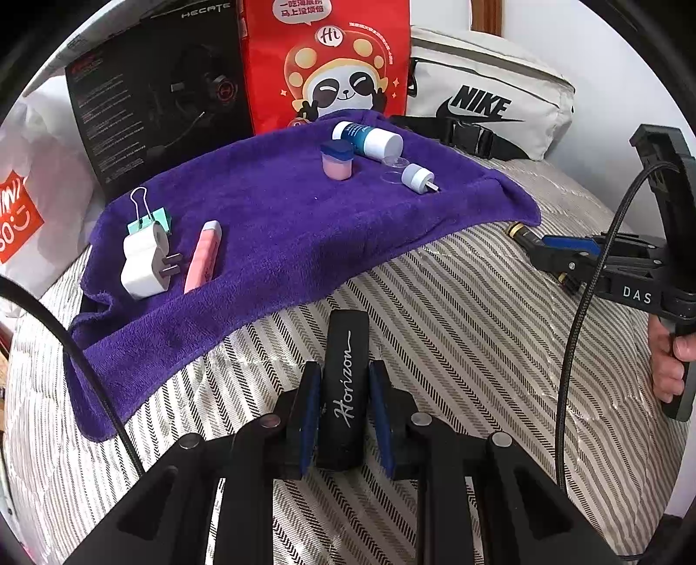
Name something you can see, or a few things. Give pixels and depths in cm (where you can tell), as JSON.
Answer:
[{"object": "pink jar", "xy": [337, 161], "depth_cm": 21.3}, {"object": "red panda bag", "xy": [331, 61]}, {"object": "charger", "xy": [144, 261], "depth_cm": 14.0}, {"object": "black case", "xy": [346, 387], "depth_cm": 11.3}]

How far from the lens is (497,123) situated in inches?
11.50

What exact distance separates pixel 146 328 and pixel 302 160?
0.775 ft

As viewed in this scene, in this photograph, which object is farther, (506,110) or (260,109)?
(506,110)

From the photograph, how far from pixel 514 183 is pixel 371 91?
0.784 feet

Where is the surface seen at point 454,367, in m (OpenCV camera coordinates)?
(0.058, 0.035, 0.127)

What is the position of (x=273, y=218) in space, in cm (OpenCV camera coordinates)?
(-5.4, -6.5, 19.8)

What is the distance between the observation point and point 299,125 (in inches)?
10.21

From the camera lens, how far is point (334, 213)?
0.20 metres

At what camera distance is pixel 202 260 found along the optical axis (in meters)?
0.15

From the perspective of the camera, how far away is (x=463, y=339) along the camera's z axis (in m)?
0.14

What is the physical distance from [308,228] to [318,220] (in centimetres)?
1.2

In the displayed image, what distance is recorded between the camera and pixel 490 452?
61 millimetres

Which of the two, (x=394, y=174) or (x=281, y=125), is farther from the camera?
(x=281, y=125)

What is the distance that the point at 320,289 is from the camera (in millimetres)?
148

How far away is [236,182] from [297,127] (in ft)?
0.32

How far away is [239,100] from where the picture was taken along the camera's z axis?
23.2 centimetres

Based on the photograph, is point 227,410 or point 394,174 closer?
point 227,410
